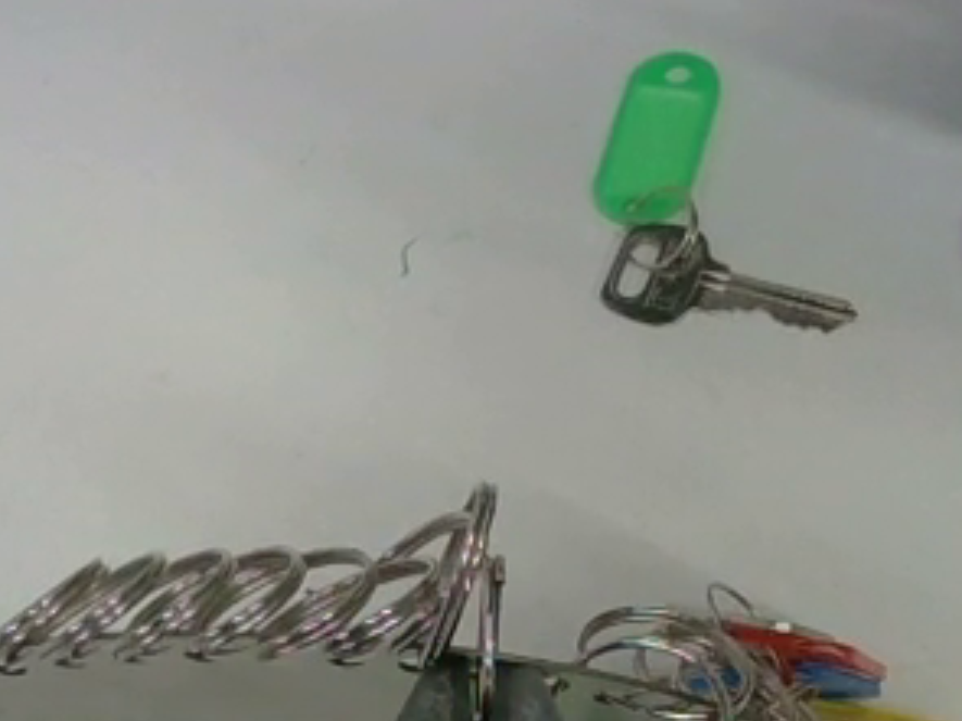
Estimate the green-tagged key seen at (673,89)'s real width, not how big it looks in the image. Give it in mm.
21 mm.

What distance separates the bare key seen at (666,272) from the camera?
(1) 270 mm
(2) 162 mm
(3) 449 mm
(1)

